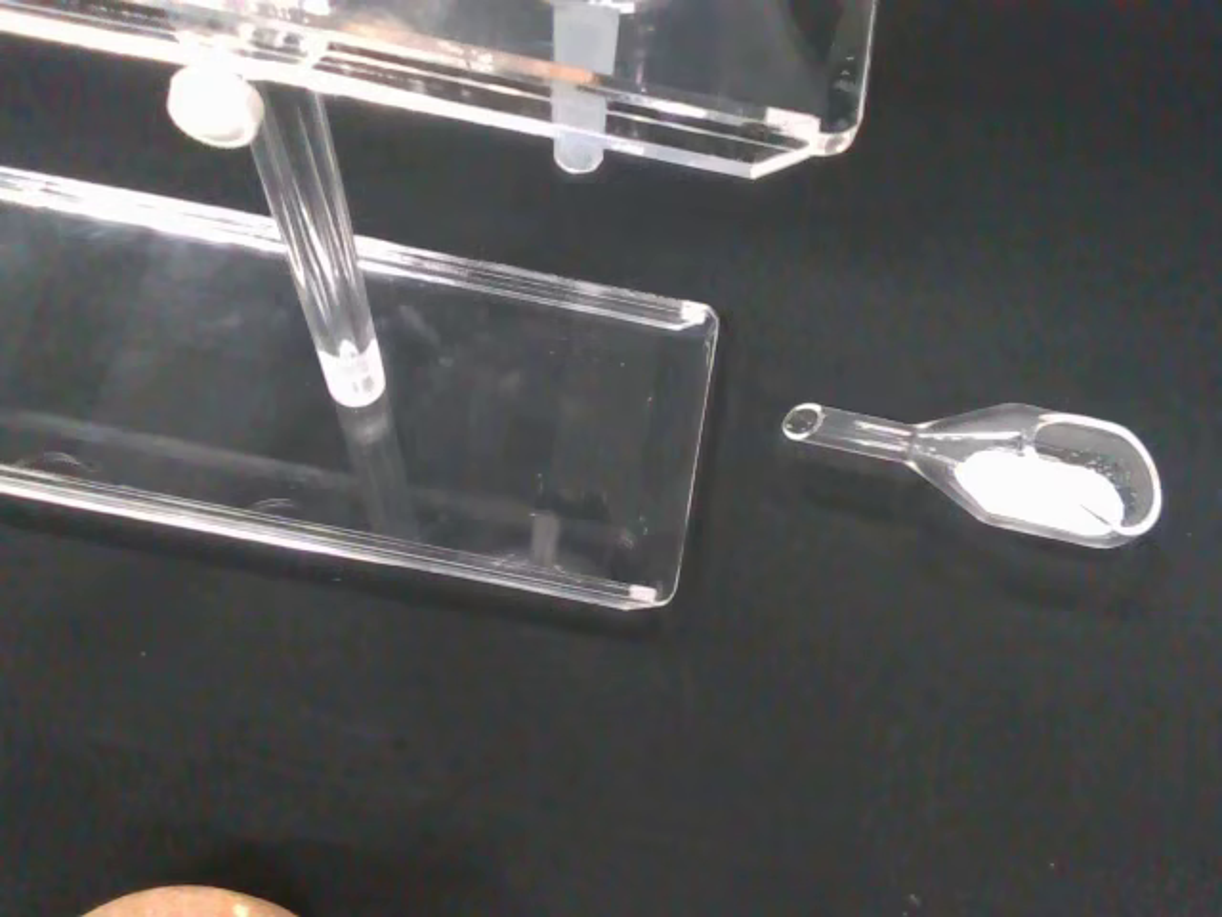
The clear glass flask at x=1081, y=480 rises 2.7 cm from the table.
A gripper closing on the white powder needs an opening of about 1.8 cm.
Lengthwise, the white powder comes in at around 4.8 cm.
